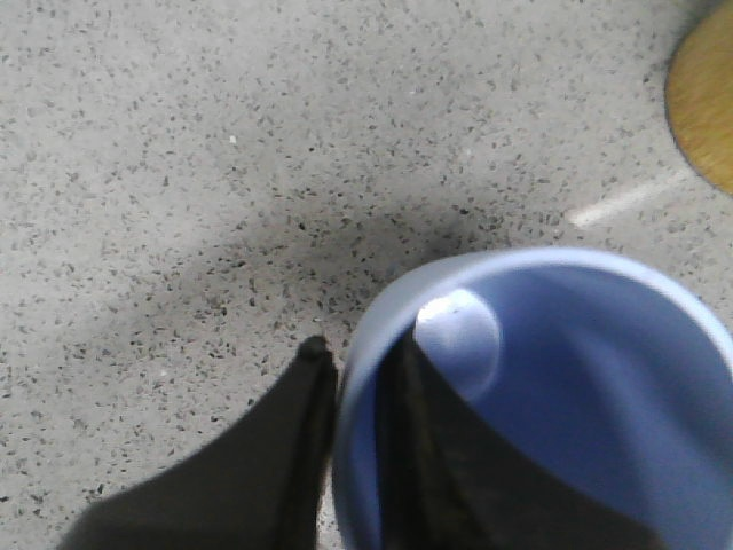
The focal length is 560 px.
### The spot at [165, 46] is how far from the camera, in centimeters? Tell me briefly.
The camera is separated from the spot at [165, 46] by 21.6 centimeters.

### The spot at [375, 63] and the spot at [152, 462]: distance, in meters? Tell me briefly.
Measured in 3D, the distance from the spot at [375, 63] to the spot at [152, 462] is 0.167 meters.

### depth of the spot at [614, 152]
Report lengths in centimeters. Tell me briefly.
Seen from the camera, the spot at [614, 152] lies at a depth of 21.3 centimeters.

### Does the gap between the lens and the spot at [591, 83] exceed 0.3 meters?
No

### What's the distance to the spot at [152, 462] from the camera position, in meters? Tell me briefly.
Along the camera's viewing axis, the spot at [152, 462] is 0.200 meters out.

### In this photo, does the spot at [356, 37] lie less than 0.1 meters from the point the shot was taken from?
No

